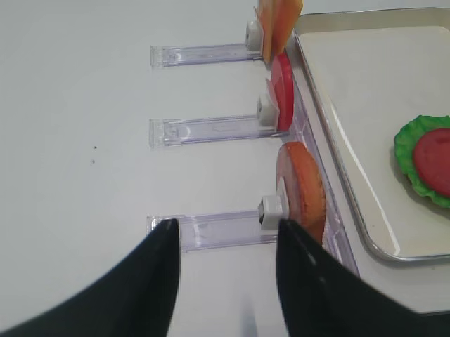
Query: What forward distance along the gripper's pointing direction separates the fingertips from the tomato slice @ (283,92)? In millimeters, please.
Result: Close to 244 mm.
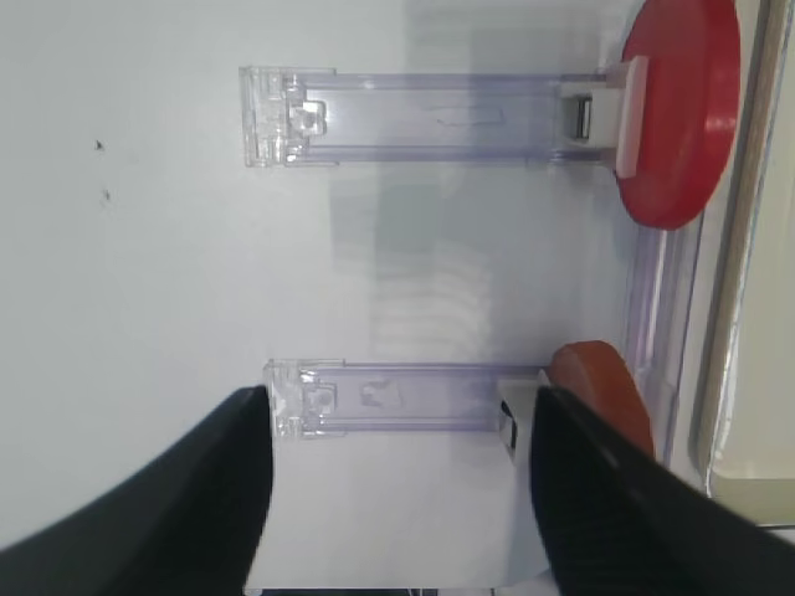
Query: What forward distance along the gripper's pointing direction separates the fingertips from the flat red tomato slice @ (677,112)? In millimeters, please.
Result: Close to 86 mm.
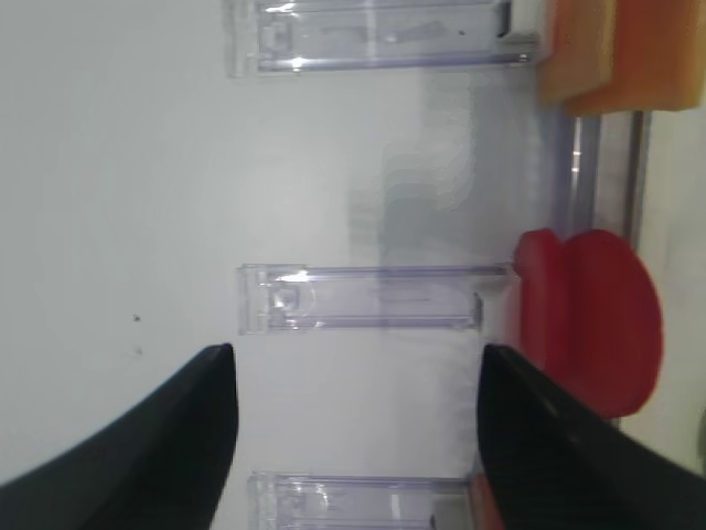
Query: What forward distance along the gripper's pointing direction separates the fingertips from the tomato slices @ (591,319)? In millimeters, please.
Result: Close to 81 mm.
